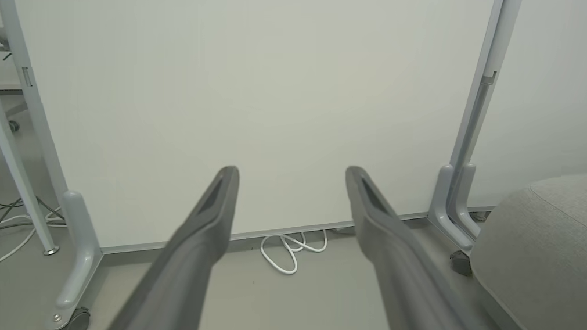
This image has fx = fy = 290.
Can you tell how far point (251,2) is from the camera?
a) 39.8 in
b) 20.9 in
b

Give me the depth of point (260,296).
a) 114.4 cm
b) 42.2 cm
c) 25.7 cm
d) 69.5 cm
d

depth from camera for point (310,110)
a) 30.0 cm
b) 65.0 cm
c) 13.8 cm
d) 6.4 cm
b

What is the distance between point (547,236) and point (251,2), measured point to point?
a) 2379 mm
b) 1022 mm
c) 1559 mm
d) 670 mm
d

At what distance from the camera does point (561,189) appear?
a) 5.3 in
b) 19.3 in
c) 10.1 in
b

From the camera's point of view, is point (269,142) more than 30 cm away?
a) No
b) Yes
b

